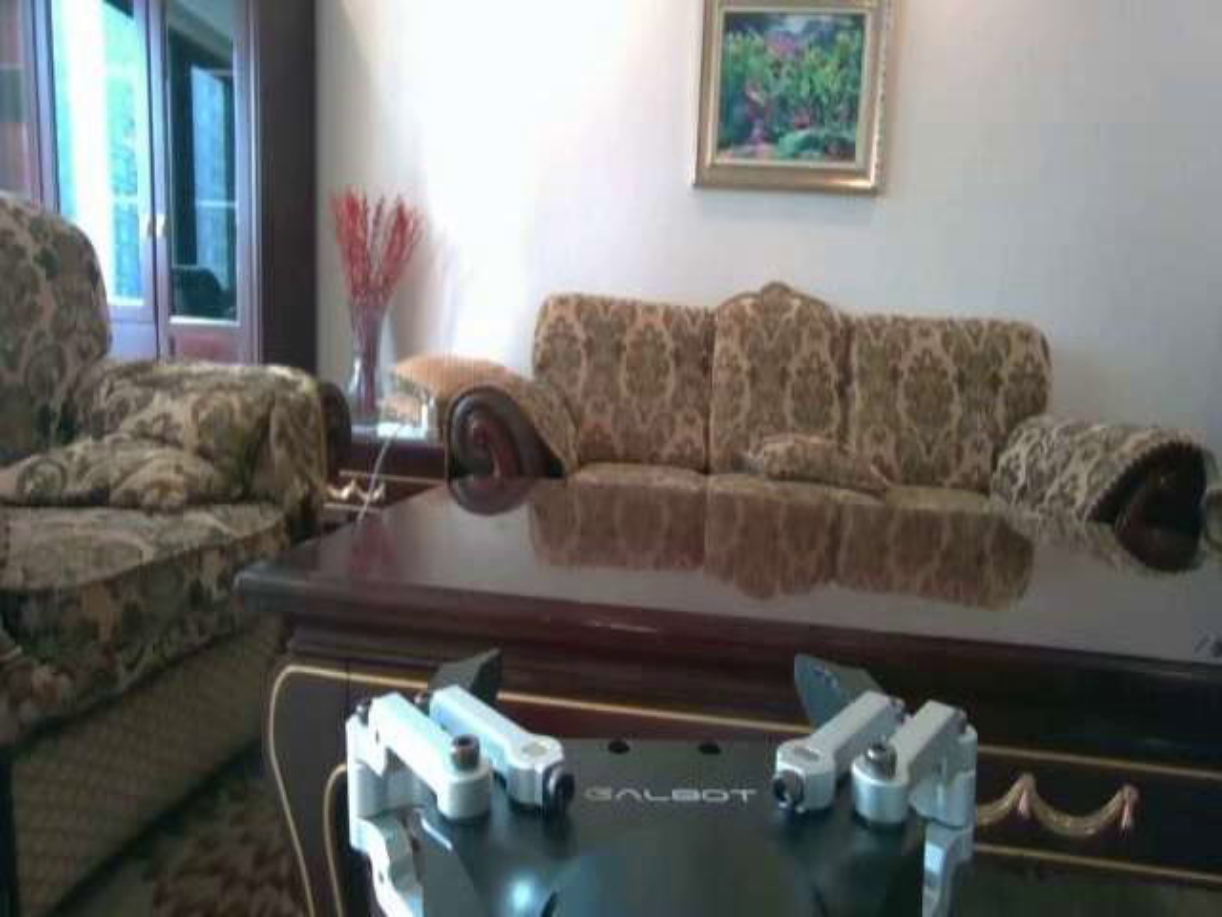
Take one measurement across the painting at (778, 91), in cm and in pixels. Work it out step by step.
Actual span ≈ 77.7 cm
Endpoints: (701, 88), (882, 97)
Apparent span = √((882 - 701)² + (97 - 88)²) = 181 px
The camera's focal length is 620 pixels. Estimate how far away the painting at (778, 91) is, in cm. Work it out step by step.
Depth = focal length · actual span / apparent span = 620 · 77.7 / 181 = 266.2 cm
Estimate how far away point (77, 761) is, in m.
0.99
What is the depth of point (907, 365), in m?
2.42
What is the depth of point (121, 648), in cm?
99.2
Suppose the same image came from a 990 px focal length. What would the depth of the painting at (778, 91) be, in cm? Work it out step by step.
Depth = focal length · actual span / apparent span = 990 · 77.7 / 181 = 425.0 cm
